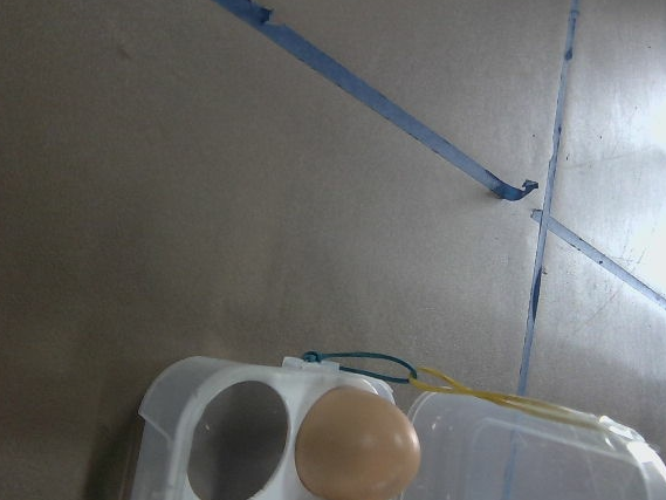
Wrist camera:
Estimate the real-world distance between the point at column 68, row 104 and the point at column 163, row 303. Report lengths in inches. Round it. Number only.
3
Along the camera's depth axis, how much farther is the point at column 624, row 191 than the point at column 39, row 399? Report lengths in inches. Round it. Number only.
14
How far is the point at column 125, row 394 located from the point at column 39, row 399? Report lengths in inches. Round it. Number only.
1
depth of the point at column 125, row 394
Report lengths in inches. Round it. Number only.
7
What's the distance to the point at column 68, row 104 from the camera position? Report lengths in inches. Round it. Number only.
7
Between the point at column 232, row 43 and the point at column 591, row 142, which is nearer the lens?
point at column 232, row 43
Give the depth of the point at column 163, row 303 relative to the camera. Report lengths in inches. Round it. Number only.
8
